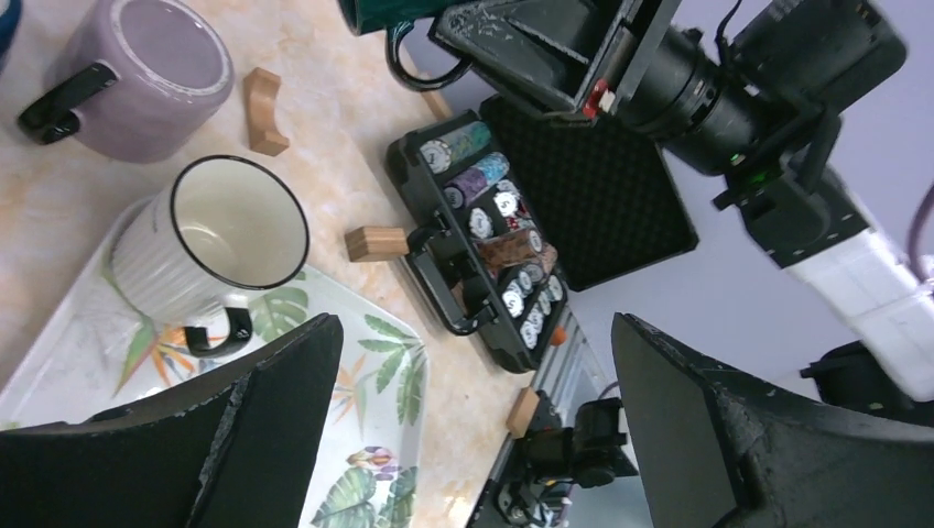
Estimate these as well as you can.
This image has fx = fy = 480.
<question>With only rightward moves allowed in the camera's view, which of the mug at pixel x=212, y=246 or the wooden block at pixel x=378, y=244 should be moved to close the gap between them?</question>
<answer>the mug</answer>
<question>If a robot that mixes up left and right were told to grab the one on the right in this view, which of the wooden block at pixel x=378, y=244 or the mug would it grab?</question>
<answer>the mug</answer>
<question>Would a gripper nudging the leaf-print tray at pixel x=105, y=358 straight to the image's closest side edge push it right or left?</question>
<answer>left</answer>
